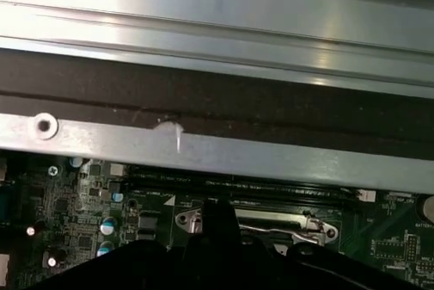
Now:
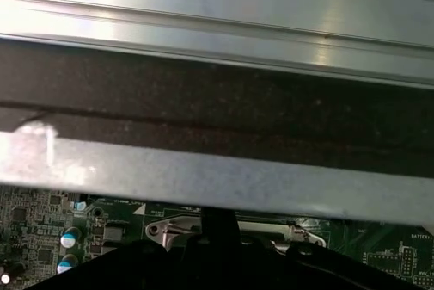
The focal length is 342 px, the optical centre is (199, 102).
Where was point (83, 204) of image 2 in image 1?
[121, 196]
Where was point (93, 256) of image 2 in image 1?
[127, 242]
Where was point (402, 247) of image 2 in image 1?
[407, 235]
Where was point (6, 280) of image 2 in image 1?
[52, 263]
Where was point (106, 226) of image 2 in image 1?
[140, 216]
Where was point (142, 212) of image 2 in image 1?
[172, 204]
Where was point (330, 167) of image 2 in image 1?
[369, 153]
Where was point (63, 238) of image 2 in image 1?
[102, 226]
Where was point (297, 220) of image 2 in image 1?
[312, 211]
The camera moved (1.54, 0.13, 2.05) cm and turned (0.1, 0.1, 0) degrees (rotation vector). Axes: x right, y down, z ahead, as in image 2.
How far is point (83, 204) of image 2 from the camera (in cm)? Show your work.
Same point in image 1: (121, 196)
Lens distortion: small
Without the rotation = (121, 196) rotated by (-0.1, -0.1, 0) degrees = (120, 197)
Shift in x = 120 - 83 = 37 px
Pixels from centre = 120 - 199 = -79 px
Depth = (focal length × move right - pixels from centre × move ahead) / shift = (342 × 1.54 - (-79) × 2.05) / 37 = (526.68 - (-161.95)) / 37 = 688.63 / 37 = 18.6 cm
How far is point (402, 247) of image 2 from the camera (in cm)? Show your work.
Same point in image 1: (407, 235)
Lens distortion: small
Without the rotation = (407, 235) rotated by (-0.1, -0.1, 0) degrees = (406, 236)
Shift in y = 236 - 247 = -11 px
Pixels from centre = 236 - 102 = 134 px
Depth = (focal length × move down - pixels from centre × move ahead) / shift = (342 × 0.13 - 134 × 2.05) / (-11) = (44.46 - 274.7) / (-11) = -230.24 / (-11) = 20.9 cm
